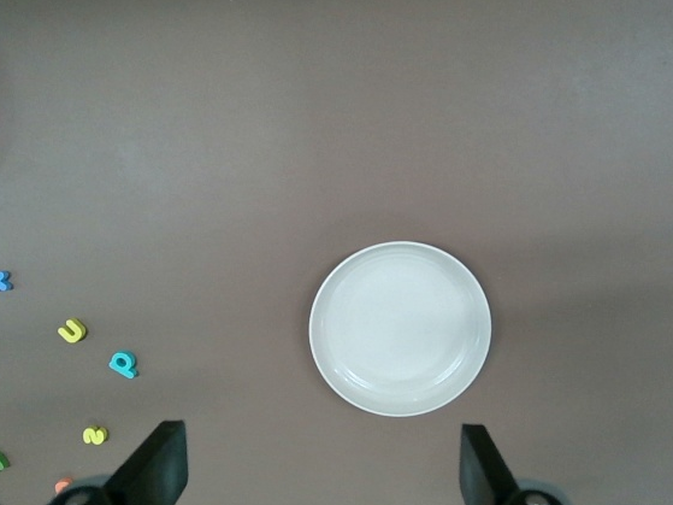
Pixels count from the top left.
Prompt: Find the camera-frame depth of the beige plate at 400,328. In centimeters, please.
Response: 52 cm

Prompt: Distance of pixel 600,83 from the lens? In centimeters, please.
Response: 48 cm

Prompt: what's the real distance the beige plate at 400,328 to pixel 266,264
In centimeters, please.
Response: 17 cm

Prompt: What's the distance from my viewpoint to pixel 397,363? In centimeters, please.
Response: 53 cm

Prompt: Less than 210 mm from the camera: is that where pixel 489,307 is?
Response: no

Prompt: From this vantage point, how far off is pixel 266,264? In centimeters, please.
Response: 53 cm

